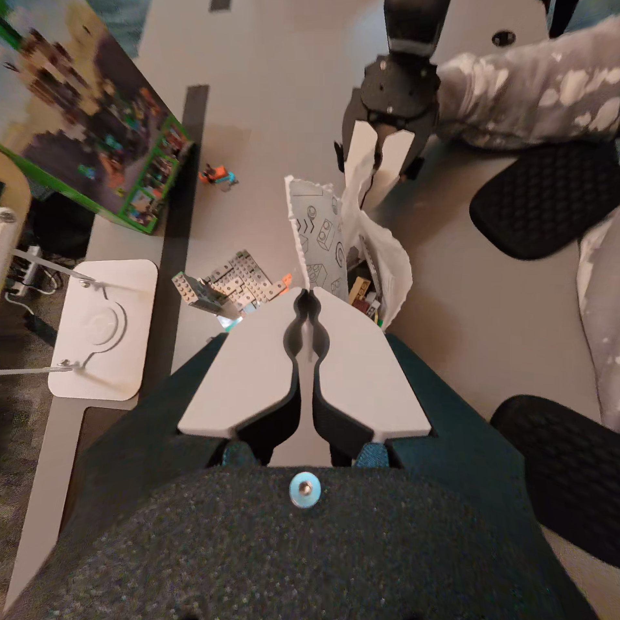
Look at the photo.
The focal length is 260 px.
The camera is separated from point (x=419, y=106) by 25.6 centimetres.
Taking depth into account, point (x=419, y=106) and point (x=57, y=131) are 40.5 centimetres apart.
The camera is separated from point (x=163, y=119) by 41.1 centimetres.
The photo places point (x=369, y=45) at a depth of 46.2 centimetres.
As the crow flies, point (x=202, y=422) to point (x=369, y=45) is 64.9 centimetres.
